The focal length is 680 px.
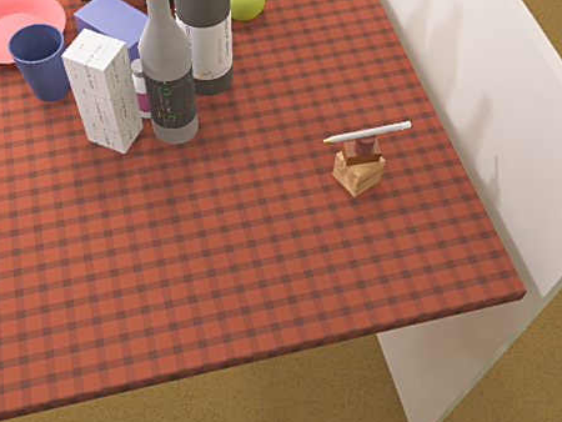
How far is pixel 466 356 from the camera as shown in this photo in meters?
1.330

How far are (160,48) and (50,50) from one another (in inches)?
12.02

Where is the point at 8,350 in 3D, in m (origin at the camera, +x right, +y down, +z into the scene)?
(-0.379, 0.194, 0.920)

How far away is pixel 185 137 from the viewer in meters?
1.118

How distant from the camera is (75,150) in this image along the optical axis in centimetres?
110.8

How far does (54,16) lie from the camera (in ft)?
4.115

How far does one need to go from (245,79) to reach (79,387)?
0.602 metres

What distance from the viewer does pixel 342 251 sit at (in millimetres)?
1026

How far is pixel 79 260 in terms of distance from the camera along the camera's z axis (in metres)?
1.000

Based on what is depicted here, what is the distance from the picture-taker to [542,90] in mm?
910

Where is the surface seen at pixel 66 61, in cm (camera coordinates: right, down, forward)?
(-30.9, -21.5, 96.3)

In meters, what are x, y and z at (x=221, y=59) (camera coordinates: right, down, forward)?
(-0.099, -0.252, 1.123)

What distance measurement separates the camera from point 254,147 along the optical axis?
1.125 meters

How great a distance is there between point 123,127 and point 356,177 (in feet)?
1.234

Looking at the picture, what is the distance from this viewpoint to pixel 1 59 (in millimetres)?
1191
